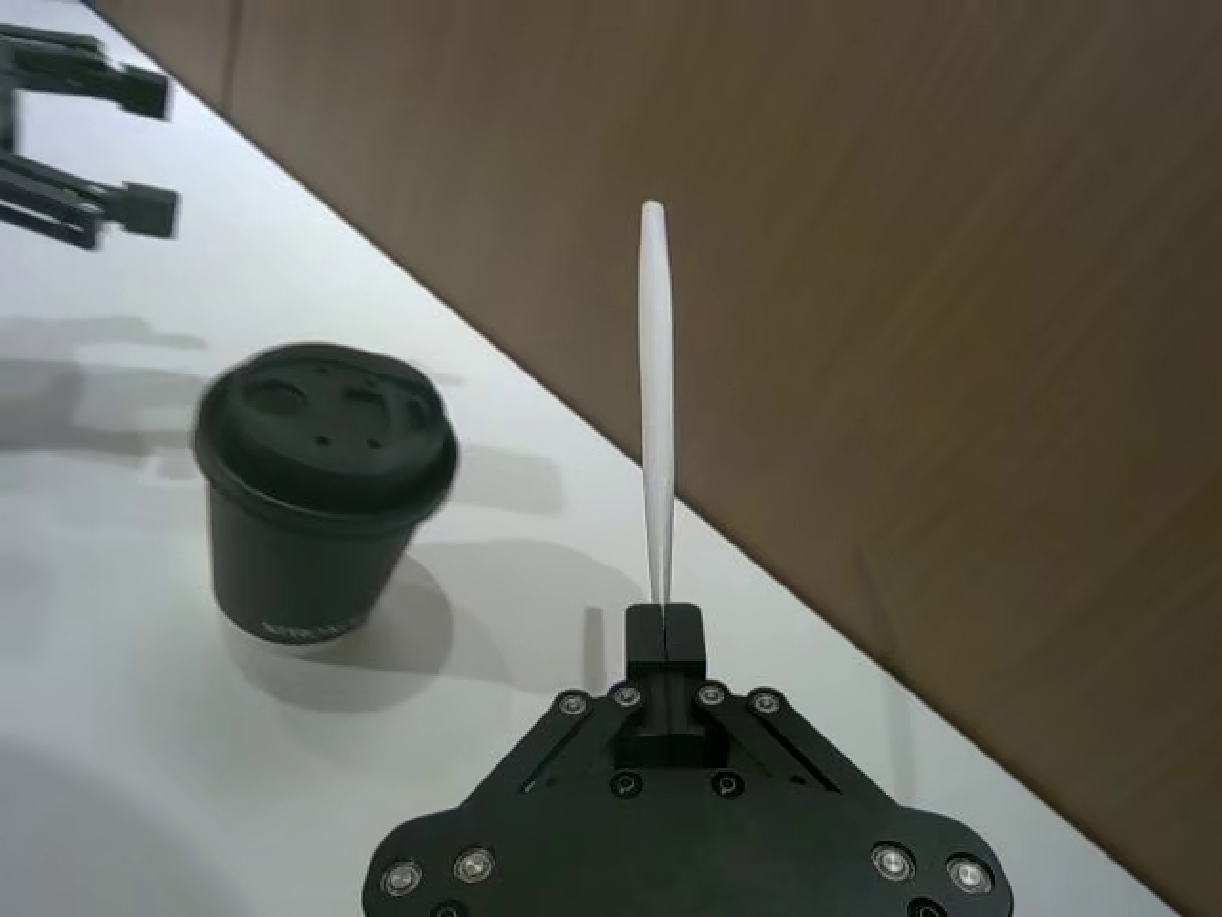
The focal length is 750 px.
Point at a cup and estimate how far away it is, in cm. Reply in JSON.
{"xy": [325, 440], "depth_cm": 23.9}
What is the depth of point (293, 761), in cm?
26.2
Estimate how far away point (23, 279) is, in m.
0.388
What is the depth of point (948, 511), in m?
0.399
